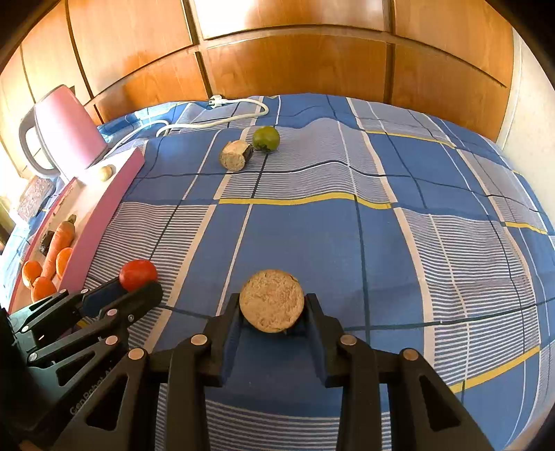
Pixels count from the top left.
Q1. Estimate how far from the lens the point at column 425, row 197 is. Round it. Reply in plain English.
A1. That's 17 centimetres.

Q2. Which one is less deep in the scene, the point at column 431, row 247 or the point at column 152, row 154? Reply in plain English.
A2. The point at column 431, row 247 is closer.

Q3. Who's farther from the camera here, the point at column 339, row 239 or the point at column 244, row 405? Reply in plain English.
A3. The point at column 339, row 239, I'd say.

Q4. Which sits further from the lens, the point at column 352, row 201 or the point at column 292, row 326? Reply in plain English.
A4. The point at column 352, row 201 is further away.

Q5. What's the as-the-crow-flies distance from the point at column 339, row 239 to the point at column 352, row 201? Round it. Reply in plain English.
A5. Roughly 4 centimetres in a straight line.

